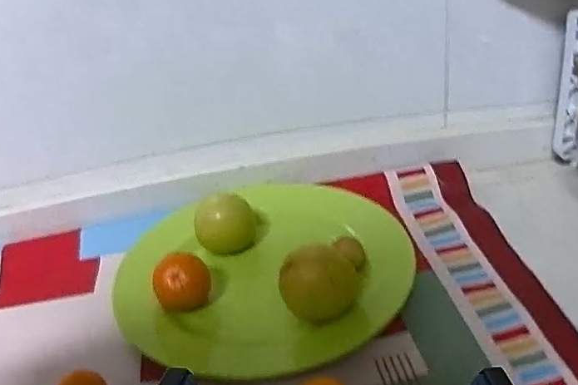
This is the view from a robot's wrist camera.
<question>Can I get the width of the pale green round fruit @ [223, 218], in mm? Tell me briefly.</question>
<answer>Maybe 49 mm.</answer>
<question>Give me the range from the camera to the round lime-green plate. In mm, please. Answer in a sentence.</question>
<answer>Its depth is about 325 mm.</answer>
